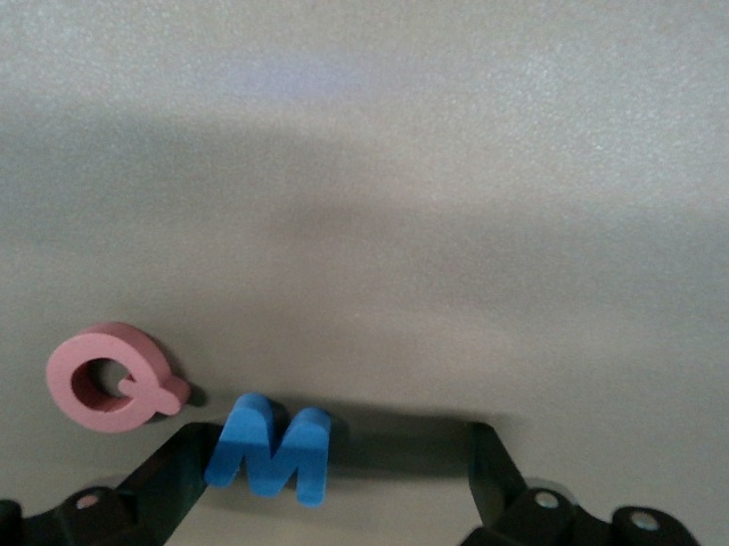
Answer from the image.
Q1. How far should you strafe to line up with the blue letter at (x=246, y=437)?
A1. left: 0.026 m

